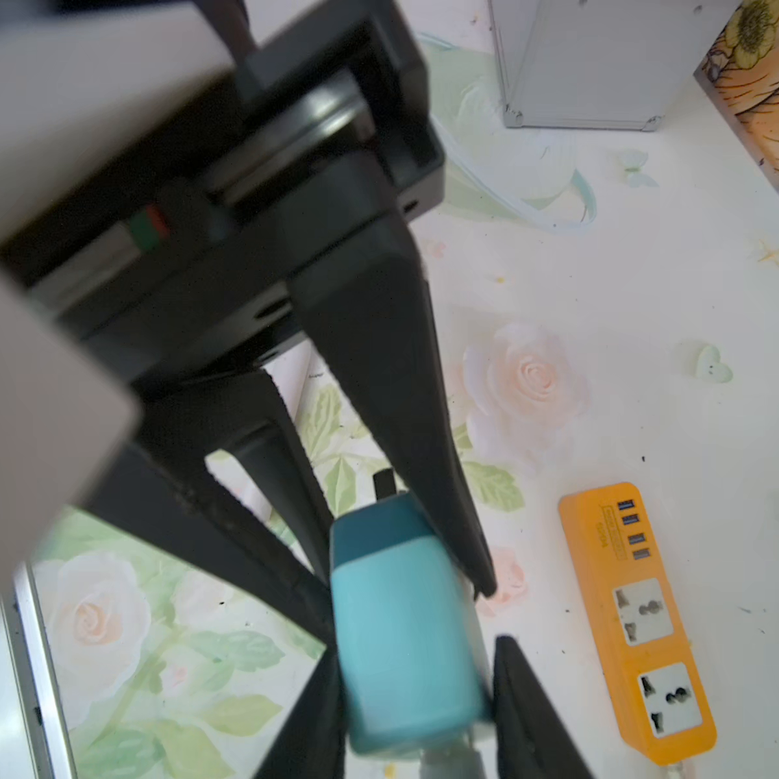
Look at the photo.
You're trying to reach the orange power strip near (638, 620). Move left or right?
Right
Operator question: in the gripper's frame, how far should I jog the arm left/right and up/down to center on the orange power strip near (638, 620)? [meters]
0.143 meters right and 0.159 meters down
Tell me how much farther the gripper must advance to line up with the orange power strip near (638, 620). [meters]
Roughly 0.138 meters
